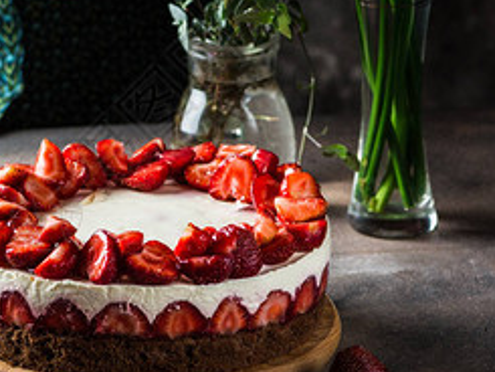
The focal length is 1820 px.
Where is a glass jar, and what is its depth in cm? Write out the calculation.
Pixel: (235, 100)
Edge pixels: (186, 51), (295, 144)
Size in the image = √((295 − 186)² + (144 − 51)²) = 143 px
Physical size ≈ 10.1 cm
Depth = focal length × physical size / size in the image = 1820 × 10.1 / 143 = 128.5 cm
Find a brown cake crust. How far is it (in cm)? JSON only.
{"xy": [136, 348], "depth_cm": 109.0}
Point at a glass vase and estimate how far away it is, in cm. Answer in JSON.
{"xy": [392, 77], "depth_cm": 125.2}
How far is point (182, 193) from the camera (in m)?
1.21
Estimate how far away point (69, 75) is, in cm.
157.2
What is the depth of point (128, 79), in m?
1.59
